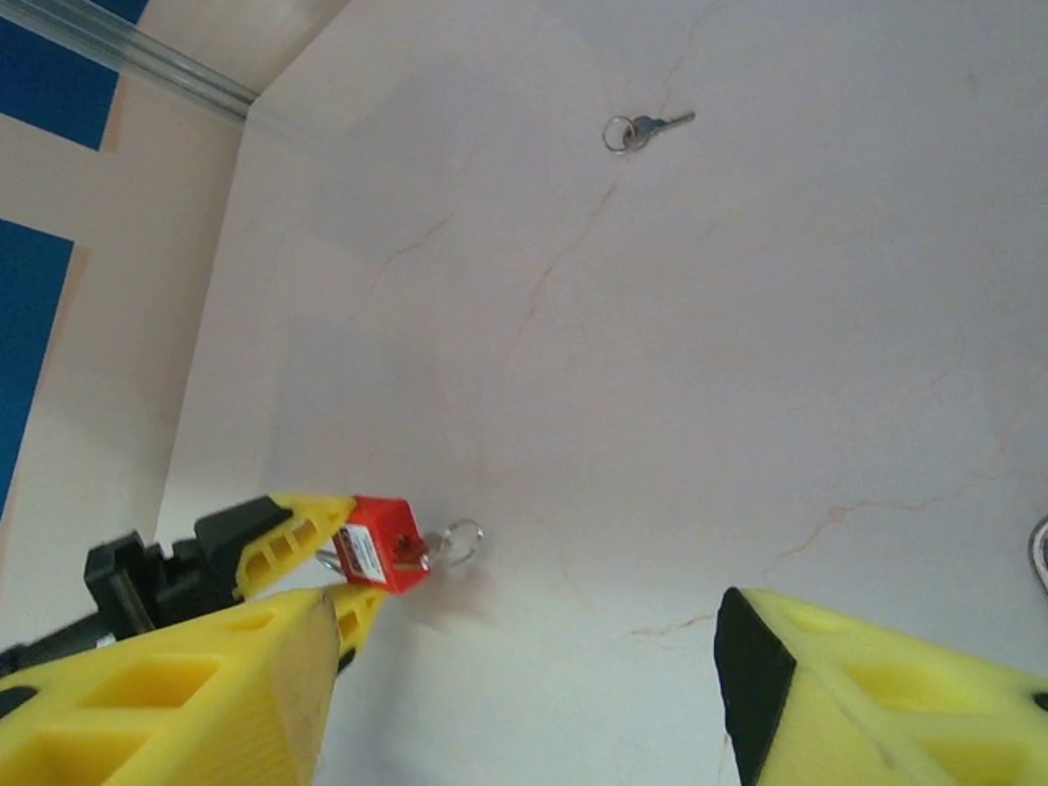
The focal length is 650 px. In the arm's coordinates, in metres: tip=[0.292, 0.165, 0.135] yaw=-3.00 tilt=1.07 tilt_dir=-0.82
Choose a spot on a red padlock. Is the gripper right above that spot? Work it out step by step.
Red padlock: at (380, 547)
Where the gripper would land: (854, 622)
Gap right in the picture ≈ -0.176 m
Gap up in the picture ≈ 0.029 m
Picture right, in the arm's axes = (cos(yaw), sin(yaw)) = (cos(-3.00), sin(-3.00)) = (-0.990, -0.141)
Picture up, in the arm's axes = (-sin(yaw), cos(yaw)) = (0.141, -0.990)
Move = gap right · picture right + gap up · picture up = -0.176 · (-0.990, -0.141) + 0.029 · (0.141, -0.990) = (0.178, -0.004) m
Target = tip + move = (0.292, 0.165) + (0.178, -0.004) = (0.470, 0.161) m
Distance to move = √(0.178² + (-0.004)²) = 0.178 m
Lined up (within 0.02 m)? 0.178 ≥ 0.02, so no
